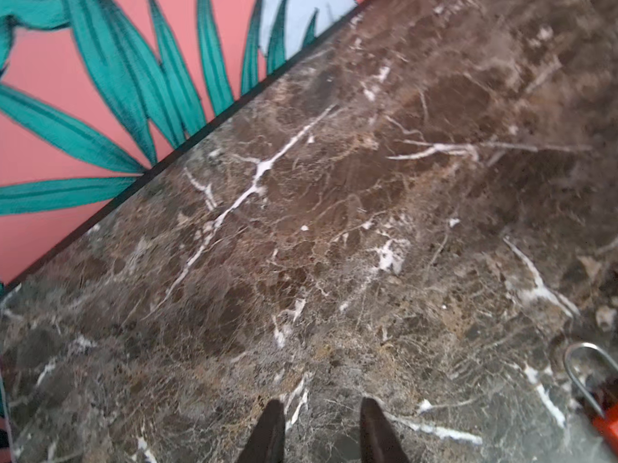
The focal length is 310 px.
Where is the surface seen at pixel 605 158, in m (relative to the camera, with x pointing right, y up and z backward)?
(0.249, 0.057, -0.253)

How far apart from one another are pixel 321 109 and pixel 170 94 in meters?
0.17

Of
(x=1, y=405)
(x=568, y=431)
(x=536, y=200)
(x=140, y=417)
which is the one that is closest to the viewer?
(x=568, y=431)

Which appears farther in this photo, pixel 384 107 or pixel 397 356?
pixel 384 107

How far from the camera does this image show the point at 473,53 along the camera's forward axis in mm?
320

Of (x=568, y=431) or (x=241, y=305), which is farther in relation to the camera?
(x=241, y=305)

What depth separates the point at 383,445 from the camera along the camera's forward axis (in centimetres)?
7.1

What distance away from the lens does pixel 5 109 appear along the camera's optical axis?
0.963ft

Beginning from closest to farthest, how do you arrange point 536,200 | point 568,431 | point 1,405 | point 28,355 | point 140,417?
1. point 568,431
2. point 536,200
3. point 140,417
4. point 28,355
5. point 1,405

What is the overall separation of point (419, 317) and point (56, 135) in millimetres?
391

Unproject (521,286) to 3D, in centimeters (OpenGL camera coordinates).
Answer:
(16.8, -4.1, -24.0)

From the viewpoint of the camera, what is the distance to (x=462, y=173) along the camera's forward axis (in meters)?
0.28

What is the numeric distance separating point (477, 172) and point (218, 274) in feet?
0.86

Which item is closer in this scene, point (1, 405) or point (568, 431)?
point (568, 431)

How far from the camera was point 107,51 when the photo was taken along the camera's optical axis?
30.6 centimetres

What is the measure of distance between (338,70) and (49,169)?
1.096 feet

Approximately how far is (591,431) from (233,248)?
0.31 m

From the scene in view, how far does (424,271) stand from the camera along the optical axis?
0.26 metres

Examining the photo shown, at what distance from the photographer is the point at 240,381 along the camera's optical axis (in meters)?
0.28

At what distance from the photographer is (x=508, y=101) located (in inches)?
11.53

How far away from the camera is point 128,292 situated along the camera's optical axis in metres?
0.34

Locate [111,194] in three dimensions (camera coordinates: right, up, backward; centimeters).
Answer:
(-25.2, 4.4, -41.0)

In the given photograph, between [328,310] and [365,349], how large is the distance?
4.4cm
